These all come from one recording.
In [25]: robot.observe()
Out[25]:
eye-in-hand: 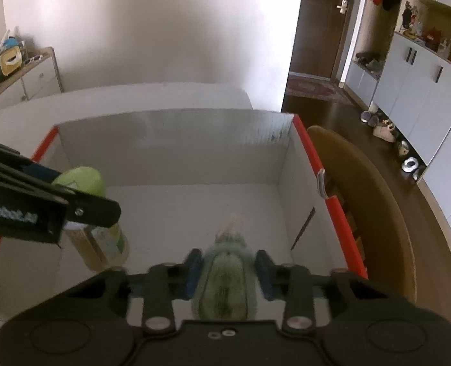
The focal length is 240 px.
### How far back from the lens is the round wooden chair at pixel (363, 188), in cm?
Depth: 31.1 cm.

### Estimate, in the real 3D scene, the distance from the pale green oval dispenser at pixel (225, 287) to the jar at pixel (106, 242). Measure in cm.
About 10.5 cm apart.

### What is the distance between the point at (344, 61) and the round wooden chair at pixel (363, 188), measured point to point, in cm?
I get 274.8 cm.

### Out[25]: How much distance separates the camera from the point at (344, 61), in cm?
Estimated at 231.6 cm.

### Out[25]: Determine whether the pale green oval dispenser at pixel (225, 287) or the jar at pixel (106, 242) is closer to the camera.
The pale green oval dispenser.

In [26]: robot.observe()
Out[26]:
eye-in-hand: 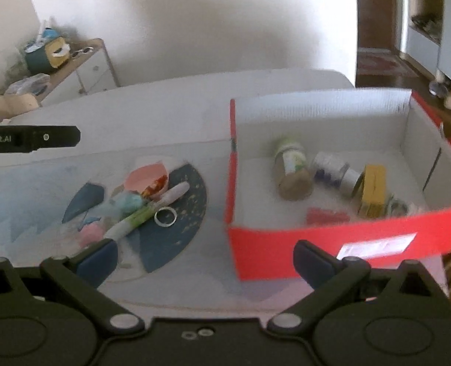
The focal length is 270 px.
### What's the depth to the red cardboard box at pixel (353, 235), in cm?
Estimated at 21.0 cm.

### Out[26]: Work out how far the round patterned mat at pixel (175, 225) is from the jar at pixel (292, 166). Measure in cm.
Just about 17.0 cm.

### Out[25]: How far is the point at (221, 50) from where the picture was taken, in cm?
Looks like 106.2 cm.

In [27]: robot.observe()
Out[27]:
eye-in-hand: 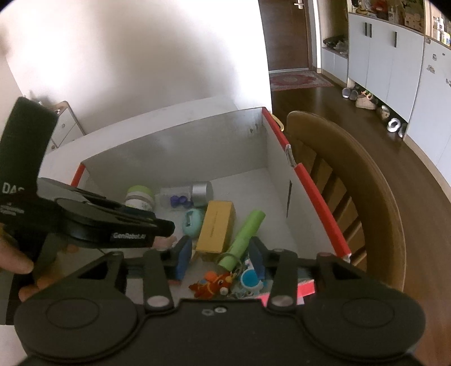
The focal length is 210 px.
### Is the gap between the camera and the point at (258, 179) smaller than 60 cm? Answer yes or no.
yes

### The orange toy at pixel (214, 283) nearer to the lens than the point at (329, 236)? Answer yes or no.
no

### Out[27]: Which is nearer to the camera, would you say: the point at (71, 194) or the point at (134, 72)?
The point at (71, 194) is in front.

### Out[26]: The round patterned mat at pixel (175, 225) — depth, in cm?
About 36.0 cm from the camera.

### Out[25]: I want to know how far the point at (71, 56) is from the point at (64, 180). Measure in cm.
About 131.0 cm apart.

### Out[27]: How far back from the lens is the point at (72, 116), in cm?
106.6 cm or so.

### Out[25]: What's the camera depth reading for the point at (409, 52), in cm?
It's 134.1 cm away.

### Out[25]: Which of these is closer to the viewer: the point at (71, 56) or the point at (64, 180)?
Closer: the point at (64, 180)

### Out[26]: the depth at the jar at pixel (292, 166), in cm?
Around 34.3 cm.

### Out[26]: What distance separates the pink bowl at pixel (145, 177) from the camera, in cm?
Looks like 40.8 cm.

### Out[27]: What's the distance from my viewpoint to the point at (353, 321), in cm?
Looks like 4.2 cm.

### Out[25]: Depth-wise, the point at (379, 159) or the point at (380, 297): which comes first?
The point at (380, 297) is closest.

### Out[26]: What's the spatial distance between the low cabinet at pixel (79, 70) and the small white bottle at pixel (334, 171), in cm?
My estimate is 113.3 cm.

